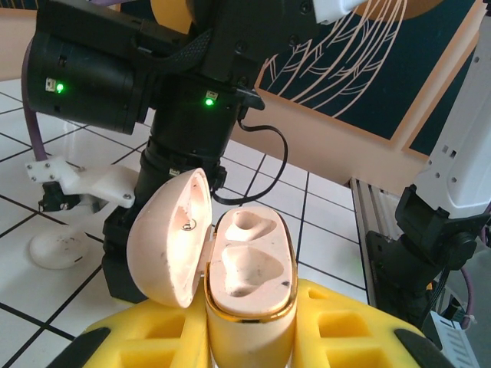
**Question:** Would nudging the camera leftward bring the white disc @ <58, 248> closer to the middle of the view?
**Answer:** yes

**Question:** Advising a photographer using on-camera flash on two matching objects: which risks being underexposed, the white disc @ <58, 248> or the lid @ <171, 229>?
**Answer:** the white disc

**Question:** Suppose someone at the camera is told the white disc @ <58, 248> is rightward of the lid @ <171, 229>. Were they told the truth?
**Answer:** no

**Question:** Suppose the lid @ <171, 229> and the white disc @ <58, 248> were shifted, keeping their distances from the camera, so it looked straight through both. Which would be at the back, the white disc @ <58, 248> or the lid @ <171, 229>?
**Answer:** the white disc

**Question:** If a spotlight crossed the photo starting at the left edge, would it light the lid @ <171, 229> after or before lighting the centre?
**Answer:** before

